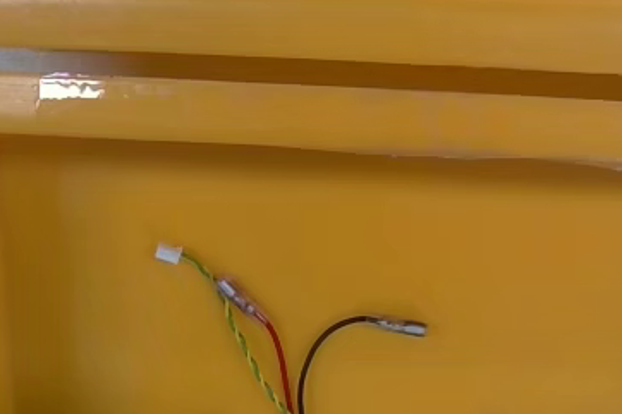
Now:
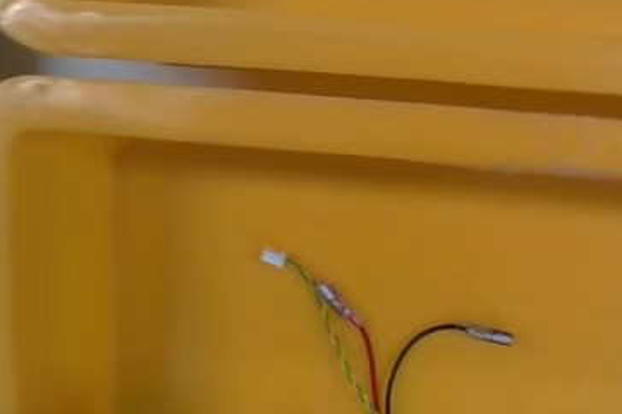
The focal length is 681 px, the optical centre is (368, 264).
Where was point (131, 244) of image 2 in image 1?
[16, 245]
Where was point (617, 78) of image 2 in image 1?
[503, 49]
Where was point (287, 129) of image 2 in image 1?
[148, 117]
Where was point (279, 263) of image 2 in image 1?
[175, 260]
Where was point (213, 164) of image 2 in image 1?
[98, 155]
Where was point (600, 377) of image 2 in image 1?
[520, 364]
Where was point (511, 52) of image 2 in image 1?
[387, 24]
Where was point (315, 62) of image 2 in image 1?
[173, 42]
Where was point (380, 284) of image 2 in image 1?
[285, 277]
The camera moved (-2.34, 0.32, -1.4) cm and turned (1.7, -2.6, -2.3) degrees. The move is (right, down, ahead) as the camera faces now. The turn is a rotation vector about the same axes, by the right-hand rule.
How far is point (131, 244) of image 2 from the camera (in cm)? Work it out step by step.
Match in image 1: (16, 245)
Lens distortion: small
Corrected for the turn = (16, 245) rotated by (-1.7, 2.6, 2.3) degrees = (55, 252)
Parallax in x = 55 - 131 = -76 px
Pixels from centre = 55 - 368 = -313 px
Depth = (focal length * move right - pixels from centre * move ahead) / parallax = (681 * (-2.34) - (-313) * (-1.4)) / (-76) = (-1593.54 - 438.2) / (-76) = -2031.74 / (-76) = 26.7 cm
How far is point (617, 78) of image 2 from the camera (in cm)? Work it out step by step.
Match in image 1: (503, 49)
Lens distortion: small
Corrected for the turn = (503, 49) rotated by (-1.7, 2.6, 2.3) degrees = (542, 75)
Parallax in x = 542 - 617 = -75 px
Pixels from centre = 542 - 368 = 174 px
Depth = (focal length * move right - pixels from centre * move ahead) / parallax = (681 * (-2.34) - 174 * (-1.4)) / (-75) = (-1593.54 - (-243.6)) / (-75) = -1349.94 / (-75) = 18.0 cm
